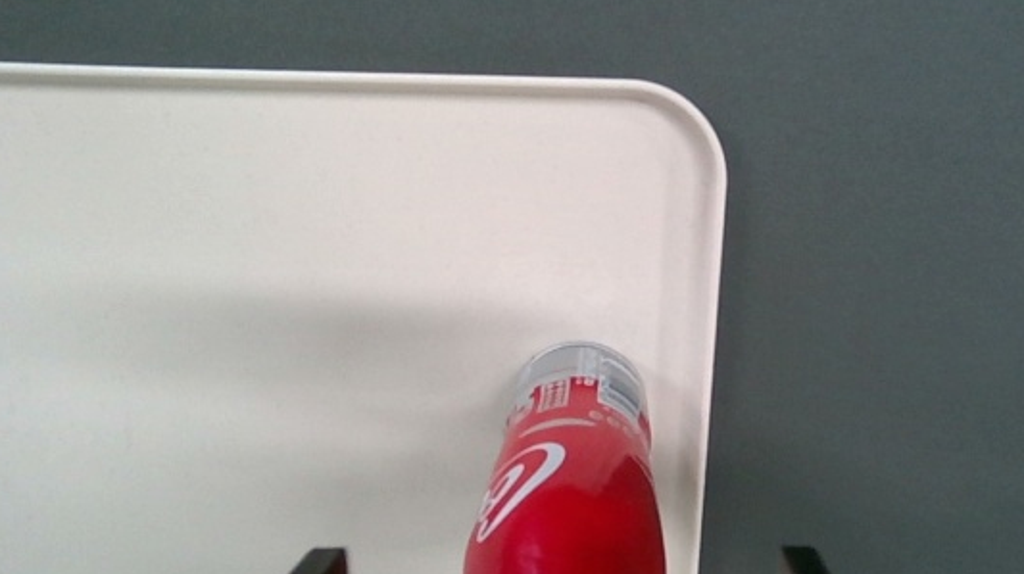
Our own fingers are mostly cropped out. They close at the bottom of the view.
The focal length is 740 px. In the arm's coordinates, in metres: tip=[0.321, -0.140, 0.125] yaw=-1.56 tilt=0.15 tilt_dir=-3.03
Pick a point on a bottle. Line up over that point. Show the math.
Bottle: pixel (563, 538)
Going straight down, the gripper lands at: (555, 562)
Error right in the image ~ 0.002 m
Error up in the image ~ 0.007 m
Image right, in the arm's axes = (cos(yaw), sin(yaw)) = (cos(-1.56), sin(-1.56)) = (0.011, -1.000)
Image up, in the arm's axes = (-sin(yaw), cos(yaw)) = (1.000, 0.011)
Move = error right * image right + error up * image up = 0.002 * (0.011, -1.000) + 0.007 * (1.000, 0.011) = (0.007, -0.002) m
Target = tip + move = (0.321, -0.140) + (0.007, -0.002) = (0.328, -0.142) m
Distance to move = sqrt(0.007**2 + (-0.002)**2) = 0.007 m
Lined up to begin with (within 0.02 m)? 0.007 < 0.02, so yes
